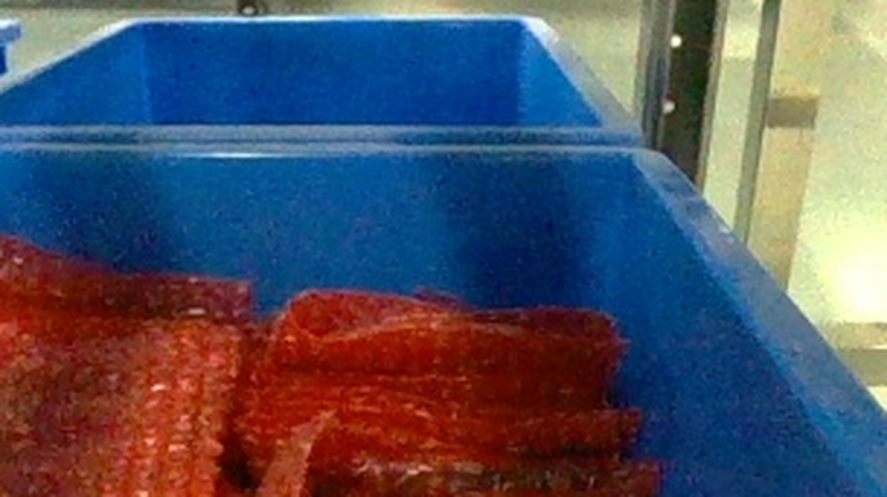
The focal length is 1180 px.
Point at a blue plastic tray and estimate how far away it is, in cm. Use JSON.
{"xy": [164, 79], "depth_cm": 94.8}
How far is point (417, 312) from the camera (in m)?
0.446
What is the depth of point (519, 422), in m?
0.423
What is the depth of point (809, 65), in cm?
77.6
